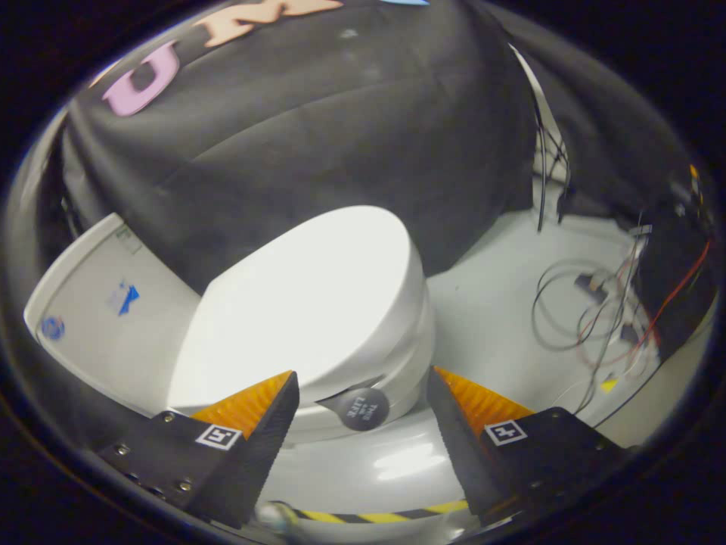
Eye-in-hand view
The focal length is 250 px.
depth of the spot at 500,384 41.9 cm
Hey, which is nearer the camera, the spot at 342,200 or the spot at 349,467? the spot at 349,467
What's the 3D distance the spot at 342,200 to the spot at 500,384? 63.6 cm
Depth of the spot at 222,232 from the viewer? 65.0 cm
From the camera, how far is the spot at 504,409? 8.5 cm
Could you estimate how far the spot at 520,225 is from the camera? 78.7 cm
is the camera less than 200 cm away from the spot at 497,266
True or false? true
